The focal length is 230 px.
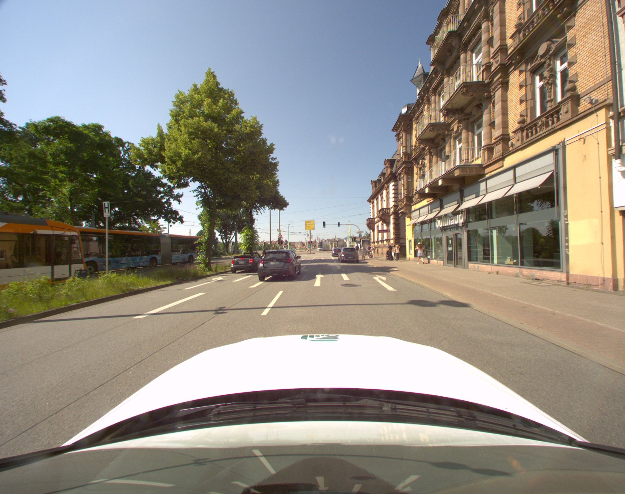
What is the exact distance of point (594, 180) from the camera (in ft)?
23.7

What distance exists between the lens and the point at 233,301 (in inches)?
266

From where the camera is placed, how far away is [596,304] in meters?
5.53

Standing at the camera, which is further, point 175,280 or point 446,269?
point 446,269

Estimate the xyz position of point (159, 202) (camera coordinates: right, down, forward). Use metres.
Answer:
(-28.77, -7.88, 42.87)

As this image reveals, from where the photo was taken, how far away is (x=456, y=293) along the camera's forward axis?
7.52 m

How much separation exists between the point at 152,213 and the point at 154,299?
126ft

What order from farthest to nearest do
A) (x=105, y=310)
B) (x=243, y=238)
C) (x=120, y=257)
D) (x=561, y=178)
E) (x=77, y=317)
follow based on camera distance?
1. (x=243, y=238)
2. (x=120, y=257)
3. (x=561, y=178)
4. (x=105, y=310)
5. (x=77, y=317)

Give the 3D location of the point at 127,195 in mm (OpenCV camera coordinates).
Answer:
(-28910, -7622, 35655)

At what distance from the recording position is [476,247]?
13567 mm

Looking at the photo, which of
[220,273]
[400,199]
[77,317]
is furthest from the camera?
[400,199]

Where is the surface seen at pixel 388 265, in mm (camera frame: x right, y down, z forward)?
(5491, 1532, 18035)

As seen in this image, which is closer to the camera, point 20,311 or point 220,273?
point 20,311

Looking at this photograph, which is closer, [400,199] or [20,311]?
[20,311]

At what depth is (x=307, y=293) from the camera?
7500mm

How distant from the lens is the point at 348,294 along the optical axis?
726 cm

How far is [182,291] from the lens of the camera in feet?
28.7

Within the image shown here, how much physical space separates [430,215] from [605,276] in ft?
36.4

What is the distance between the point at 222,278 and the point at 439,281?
10.5 metres

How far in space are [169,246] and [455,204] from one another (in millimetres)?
26375

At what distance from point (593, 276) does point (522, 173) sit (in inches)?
176

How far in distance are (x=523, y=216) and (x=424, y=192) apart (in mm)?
8368

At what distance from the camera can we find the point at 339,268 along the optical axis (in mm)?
16827
